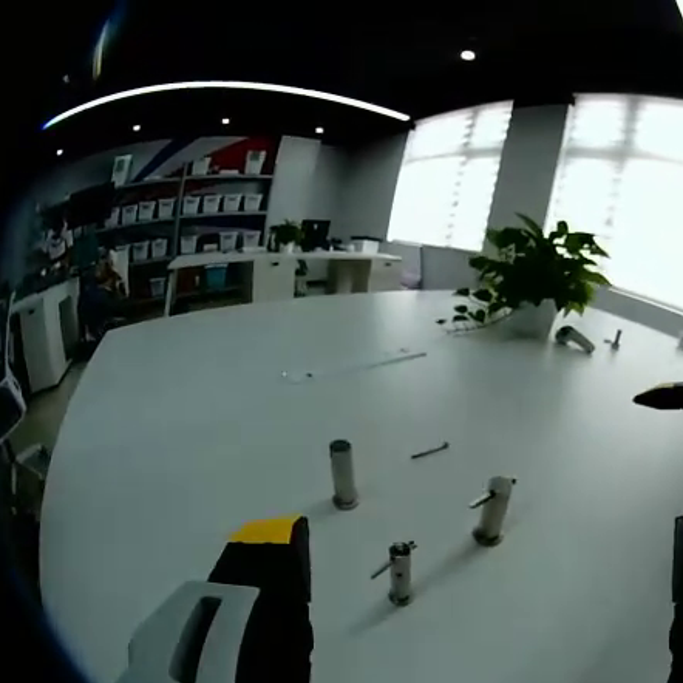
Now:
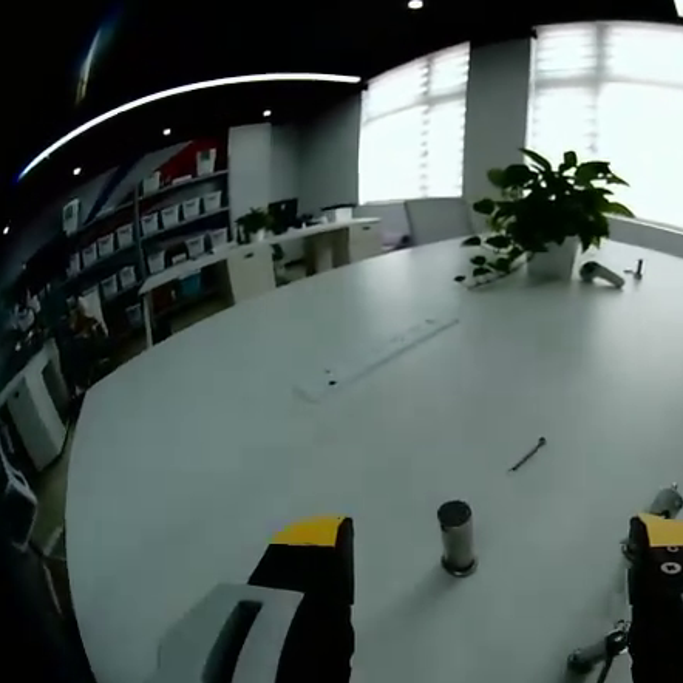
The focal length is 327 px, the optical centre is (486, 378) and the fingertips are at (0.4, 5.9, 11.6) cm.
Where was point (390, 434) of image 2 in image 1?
[337, 418]
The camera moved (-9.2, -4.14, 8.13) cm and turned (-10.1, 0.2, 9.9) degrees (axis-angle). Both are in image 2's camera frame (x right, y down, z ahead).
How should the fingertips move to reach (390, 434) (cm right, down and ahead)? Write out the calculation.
Same point in image 1: (337, 418)
Lens distortion: too large to triangulate
Depth ~ 31.1 cm
Right of the camera ~ -9.6 cm
Down from the camera ~ 5.6 cm
From the fingertips = (right, down, depth) - fingertips = (-9.6, 5.6, 31.1) - (0.4, 5.9, 11.6) = (-10.0, -0.3, 19.5) cm
Between the fingers? no
